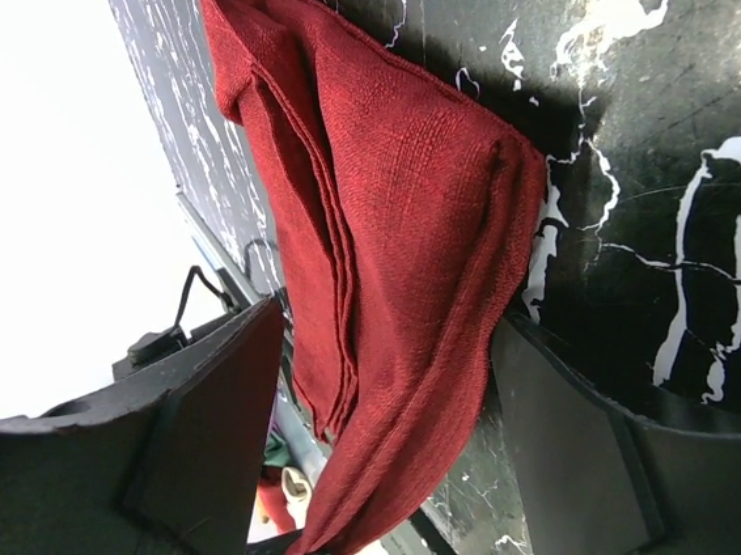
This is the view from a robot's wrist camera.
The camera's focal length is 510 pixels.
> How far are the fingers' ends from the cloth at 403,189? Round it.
0.04 m
